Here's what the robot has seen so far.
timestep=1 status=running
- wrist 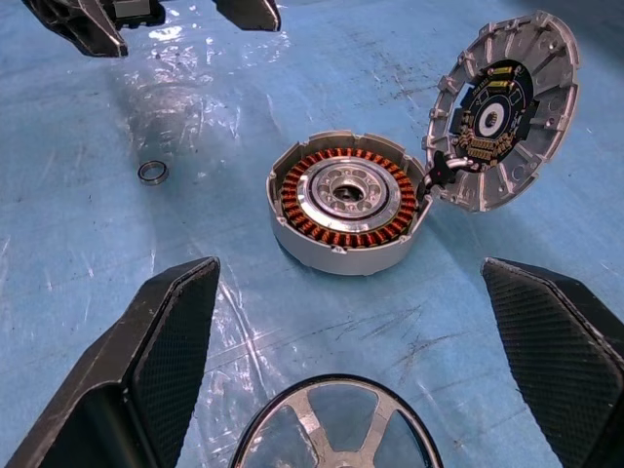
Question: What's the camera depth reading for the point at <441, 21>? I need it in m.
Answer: Roughly 0.401 meters.

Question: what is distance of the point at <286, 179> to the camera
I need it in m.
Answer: Roughly 0.226 meters.

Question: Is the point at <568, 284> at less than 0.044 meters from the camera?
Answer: No.

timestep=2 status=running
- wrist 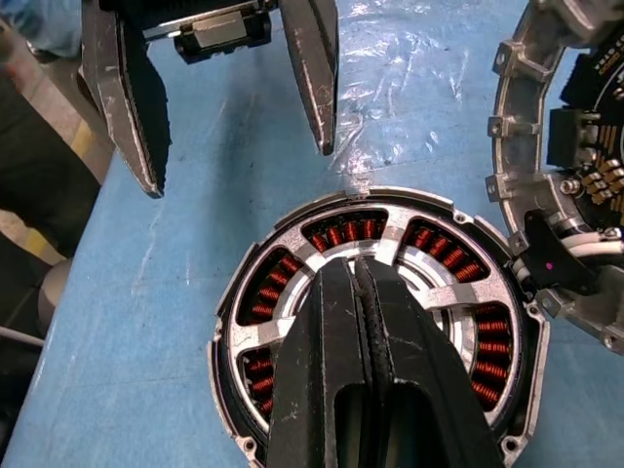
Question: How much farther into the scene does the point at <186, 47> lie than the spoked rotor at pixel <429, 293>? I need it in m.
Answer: 0.034 meters more distance.

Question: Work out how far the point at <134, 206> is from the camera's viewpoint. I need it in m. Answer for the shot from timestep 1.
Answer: 0.244 meters from the camera.

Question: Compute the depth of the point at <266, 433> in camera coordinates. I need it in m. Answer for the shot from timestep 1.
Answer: Close to 0.167 meters.

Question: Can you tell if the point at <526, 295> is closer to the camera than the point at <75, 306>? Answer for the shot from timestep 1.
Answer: Yes.

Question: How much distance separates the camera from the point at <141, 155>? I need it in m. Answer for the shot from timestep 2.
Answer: It's roughly 0.102 meters from the lens.

